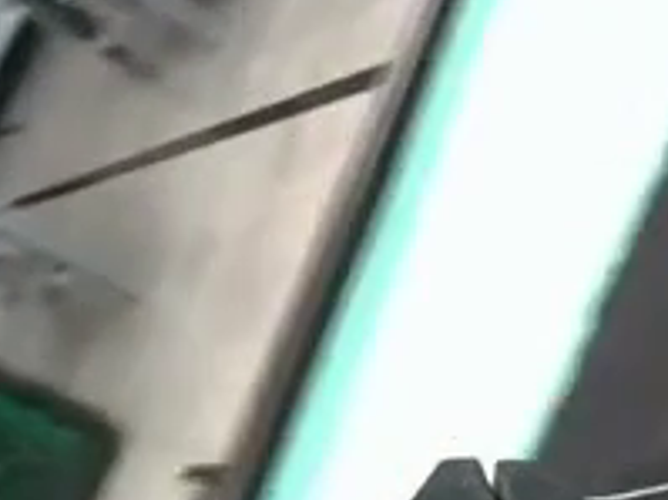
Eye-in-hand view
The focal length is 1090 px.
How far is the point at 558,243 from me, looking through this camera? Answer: 16.8 in
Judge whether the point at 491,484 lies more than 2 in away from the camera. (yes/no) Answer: yes
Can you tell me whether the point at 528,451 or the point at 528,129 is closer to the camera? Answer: the point at 528,451
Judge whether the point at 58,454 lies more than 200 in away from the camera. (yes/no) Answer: no
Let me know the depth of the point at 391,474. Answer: 17.6 in
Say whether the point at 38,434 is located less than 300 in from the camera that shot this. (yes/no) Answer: yes
